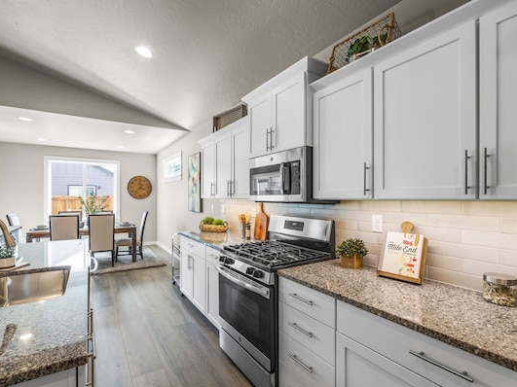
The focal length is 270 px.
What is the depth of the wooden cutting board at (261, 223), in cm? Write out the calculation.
Edge pixels: (263, 202), (260, 240)
Physical size ~ 40.3 cm
Size in the image = sqrt((263 - 260)**2 + (240 - 202)**2) = 38 px
Depth = focal length * physical size / size in the image = 270 * 40.3 / 38 = 286.3 cm
